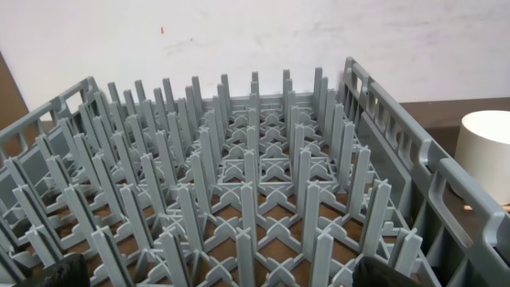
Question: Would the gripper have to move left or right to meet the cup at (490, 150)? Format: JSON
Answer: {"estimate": "right"}

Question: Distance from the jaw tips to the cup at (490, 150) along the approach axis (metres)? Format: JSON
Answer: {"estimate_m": 0.188}

